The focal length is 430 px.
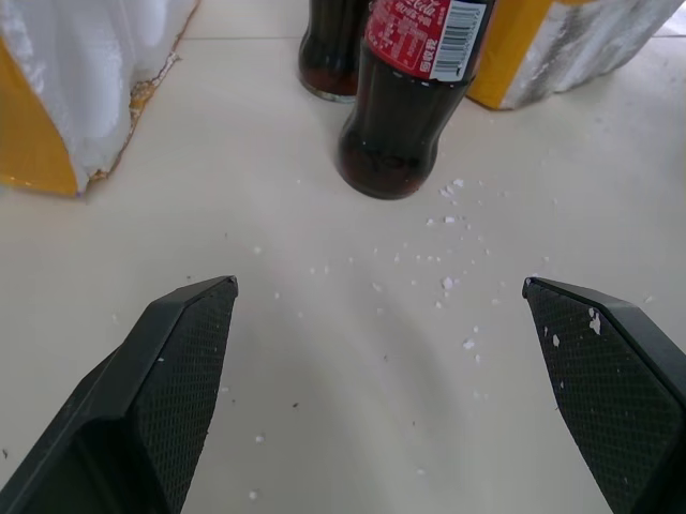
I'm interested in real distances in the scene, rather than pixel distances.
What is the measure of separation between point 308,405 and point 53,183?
162 millimetres

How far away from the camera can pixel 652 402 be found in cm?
6.1

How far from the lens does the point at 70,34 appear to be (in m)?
0.18

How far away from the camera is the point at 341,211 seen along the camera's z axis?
23.0 centimetres

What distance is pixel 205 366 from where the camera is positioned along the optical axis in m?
0.08

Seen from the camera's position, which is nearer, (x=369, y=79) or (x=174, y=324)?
(x=174, y=324)

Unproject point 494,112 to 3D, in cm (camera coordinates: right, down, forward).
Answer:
(11.4, -11.1, 31.9)

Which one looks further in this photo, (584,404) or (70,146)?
(70,146)

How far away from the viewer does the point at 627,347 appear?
0.220ft

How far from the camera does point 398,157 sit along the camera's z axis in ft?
0.75

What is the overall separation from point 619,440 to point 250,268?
157 mm

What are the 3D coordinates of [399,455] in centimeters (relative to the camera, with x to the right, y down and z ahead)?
(2.1, 7.5, 16.0)

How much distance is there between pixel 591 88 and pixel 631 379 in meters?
0.39

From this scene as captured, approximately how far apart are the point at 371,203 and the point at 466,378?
106mm

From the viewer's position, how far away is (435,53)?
0.17 metres

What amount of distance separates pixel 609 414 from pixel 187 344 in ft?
0.24

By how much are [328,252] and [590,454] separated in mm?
150

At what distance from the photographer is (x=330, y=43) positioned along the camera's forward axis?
0.27 m

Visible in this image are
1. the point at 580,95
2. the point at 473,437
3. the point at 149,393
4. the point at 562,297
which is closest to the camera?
the point at 149,393

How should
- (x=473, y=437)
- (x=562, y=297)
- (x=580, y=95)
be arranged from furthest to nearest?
(x=580, y=95) → (x=473, y=437) → (x=562, y=297)

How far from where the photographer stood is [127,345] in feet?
0.22

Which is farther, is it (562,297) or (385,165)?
(385,165)

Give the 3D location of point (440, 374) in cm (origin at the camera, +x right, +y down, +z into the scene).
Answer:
(4.2, 5.0, 18.2)
